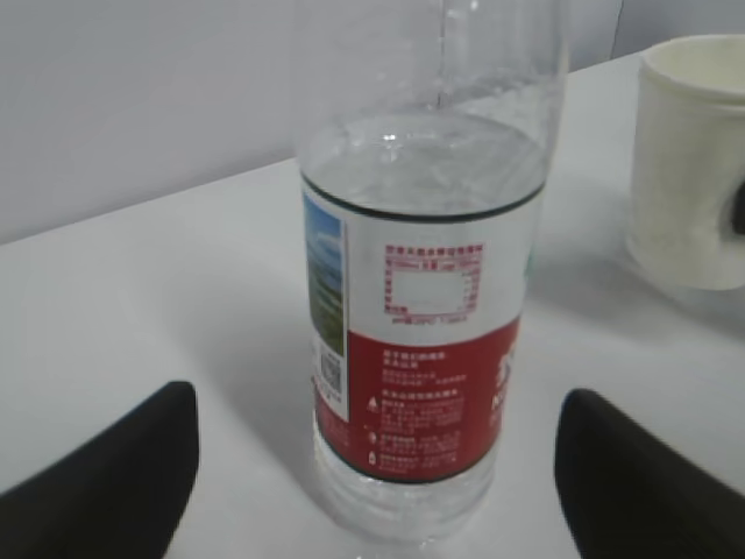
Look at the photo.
**If the gripper were directly over the cup seen at (687, 233) but should be over the bottle seen at (435, 299), which way should it shift to correct the error, right or left?**
Left

**Swiping on a touchscreen showing this image from the cup seen at (687, 233) straight over to the bottle seen at (435, 299), would the swipe go left or right?**
Left

**Consider two claims. First: the bottle seen at (435, 299) is farther from the lens than the cup seen at (687, 233). Second: the cup seen at (687, 233) is farther from the lens than the bottle seen at (435, 299). Which one is correct, the second claim or the first claim?**
The second claim

